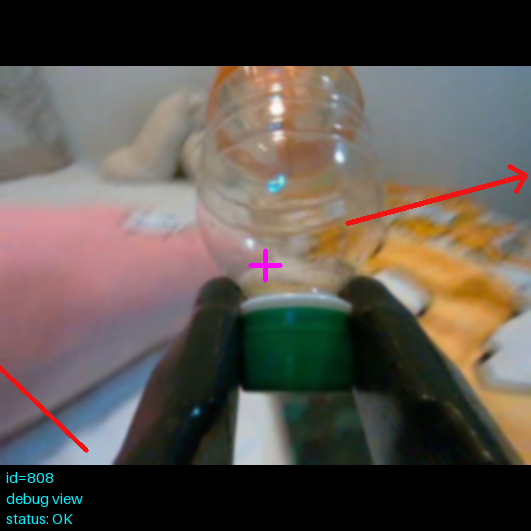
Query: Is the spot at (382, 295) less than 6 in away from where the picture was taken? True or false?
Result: true
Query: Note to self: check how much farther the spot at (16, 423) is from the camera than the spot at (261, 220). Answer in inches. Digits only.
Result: 6.3
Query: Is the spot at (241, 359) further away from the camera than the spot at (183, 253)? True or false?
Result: false
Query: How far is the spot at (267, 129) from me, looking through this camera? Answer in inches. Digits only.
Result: 3.9
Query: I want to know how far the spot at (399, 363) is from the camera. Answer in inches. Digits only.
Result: 2.4
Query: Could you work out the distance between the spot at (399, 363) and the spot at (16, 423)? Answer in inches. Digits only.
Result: 11.9
